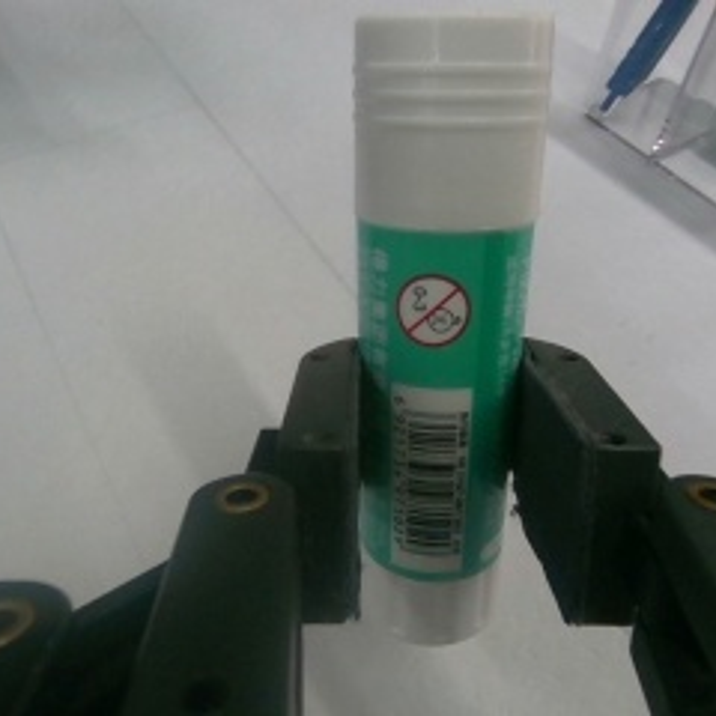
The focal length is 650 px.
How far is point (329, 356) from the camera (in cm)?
9.8
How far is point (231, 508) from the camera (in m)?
0.068
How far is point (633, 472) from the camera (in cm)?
7.3
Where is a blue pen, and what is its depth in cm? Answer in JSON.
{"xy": [648, 40], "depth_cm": 25.1}
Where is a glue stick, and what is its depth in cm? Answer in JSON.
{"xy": [448, 70], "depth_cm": 7.4}
